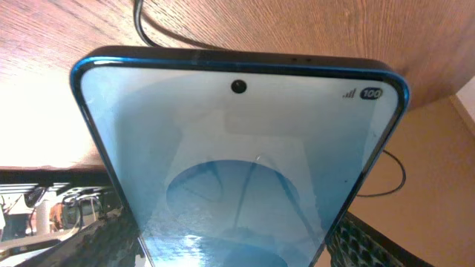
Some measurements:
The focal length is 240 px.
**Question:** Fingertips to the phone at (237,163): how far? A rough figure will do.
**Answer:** Approx. 4 centimetres

